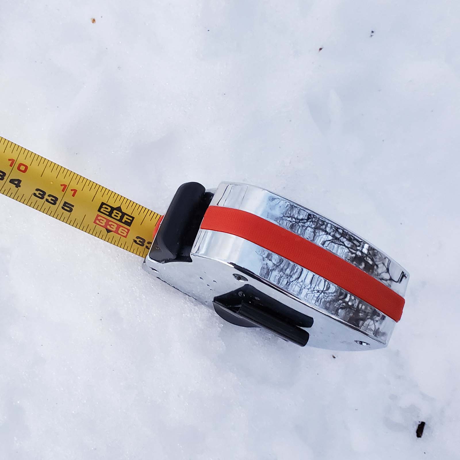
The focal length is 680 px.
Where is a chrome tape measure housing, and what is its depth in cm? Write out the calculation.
Position in the image: (274, 274)
Endpoints: (160, 226), (400, 314)
Apparent span = sqrt((400 - 160)**2 + (314 - 226)**2) = 256 px
Real span ~ 9.3 cm
Distance = focal length * real span / apparent span = 680 * 9.3 / 256 = 24.7 cm
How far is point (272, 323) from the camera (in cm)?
26.1
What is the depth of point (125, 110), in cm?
31.3
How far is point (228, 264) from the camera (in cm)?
23.7
